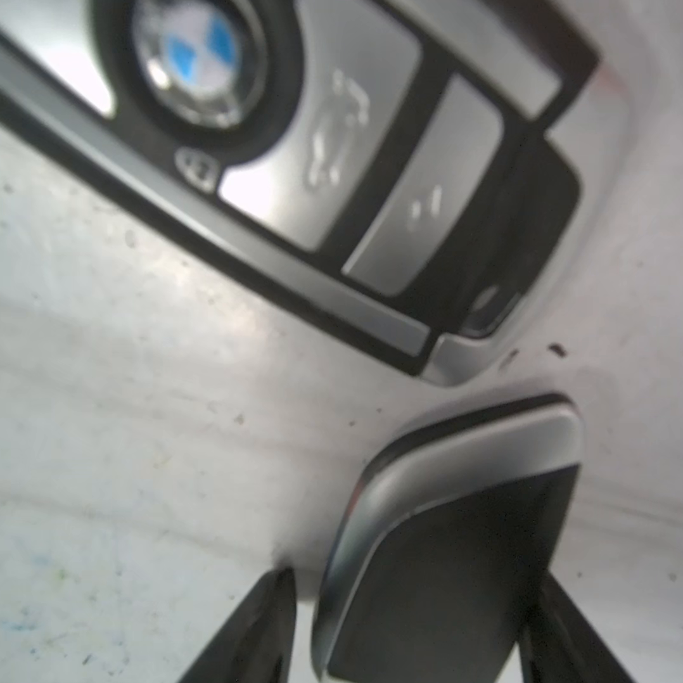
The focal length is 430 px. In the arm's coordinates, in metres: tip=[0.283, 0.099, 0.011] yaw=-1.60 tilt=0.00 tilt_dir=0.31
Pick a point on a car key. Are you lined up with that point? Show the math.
Car key: at (439, 566)
Going straight down, the gripper lands at: (403, 595)
Error right in the picture ≈ 0.006 m
Error up in the picture ≈ 0.021 m
Picture right, in the arm's axes = (cos(yaw), sin(yaw)) = (cos(-1.60), sin(-1.60)) = (-0.029, -1.000)
Picture up, in the arm's axes = (-sin(yaw), cos(yaw)) = (1.000, -0.029)
Move = error right × picture right + error up × picture up = 0.006 × (-0.029, -1.000) + 0.021 × (1.000, -0.029) = (0.021, -0.007) m
New position = tip + move = (0.283, 0.099) + (0.021, -0.007) = (0.304, 0.092) m
Distance to move = √(0.021² + (-0.007)²) = 0.022 m
Lined up (within 0.02 m)? 0.022 ≥ 0.02, so no
